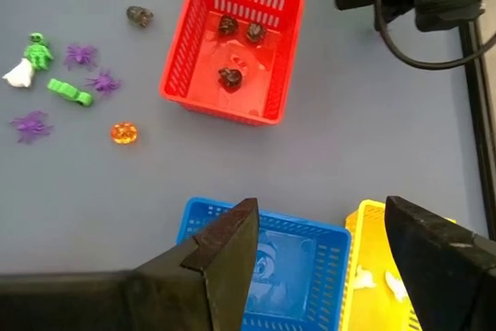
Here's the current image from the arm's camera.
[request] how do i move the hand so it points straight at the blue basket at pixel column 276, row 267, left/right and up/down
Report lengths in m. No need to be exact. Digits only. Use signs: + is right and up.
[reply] [-0.03, -0.15]
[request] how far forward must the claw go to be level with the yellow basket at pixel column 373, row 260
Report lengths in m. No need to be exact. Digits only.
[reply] 0.18
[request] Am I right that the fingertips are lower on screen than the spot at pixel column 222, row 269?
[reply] no
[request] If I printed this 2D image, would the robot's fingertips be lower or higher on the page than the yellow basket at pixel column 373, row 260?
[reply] higher
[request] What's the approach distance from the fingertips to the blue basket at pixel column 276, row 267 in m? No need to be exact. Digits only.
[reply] 0.16
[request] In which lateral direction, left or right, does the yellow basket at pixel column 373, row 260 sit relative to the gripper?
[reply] right
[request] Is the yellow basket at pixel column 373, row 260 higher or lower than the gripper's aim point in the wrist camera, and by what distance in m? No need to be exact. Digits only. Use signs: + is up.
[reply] -0.17
